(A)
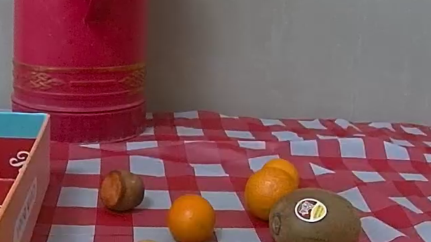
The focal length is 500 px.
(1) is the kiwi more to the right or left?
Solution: Right
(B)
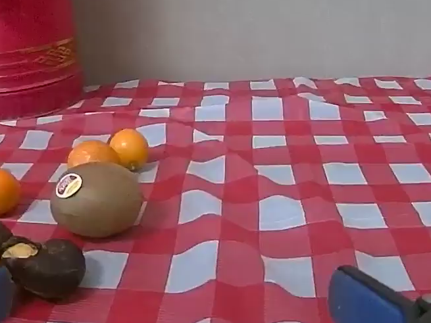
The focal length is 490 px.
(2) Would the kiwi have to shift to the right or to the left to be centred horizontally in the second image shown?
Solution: Right
